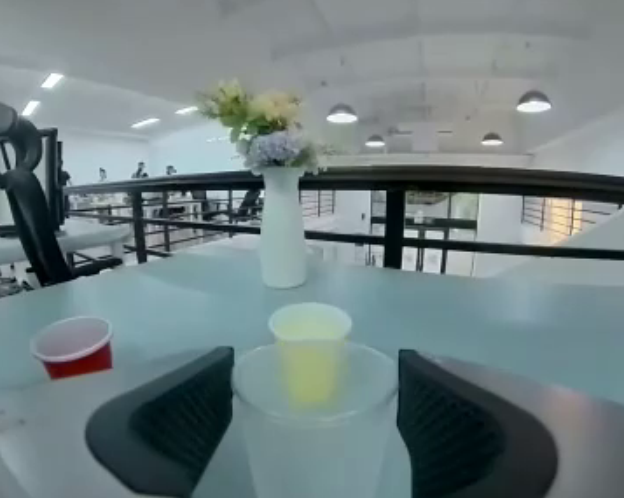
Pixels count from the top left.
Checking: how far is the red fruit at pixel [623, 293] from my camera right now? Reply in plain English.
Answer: I don't see the red fruit anywhere in the frame.
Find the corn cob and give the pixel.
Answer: I can't tell, because I don't see any corn cob.
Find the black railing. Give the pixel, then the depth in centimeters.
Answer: [546, 193], 61cm
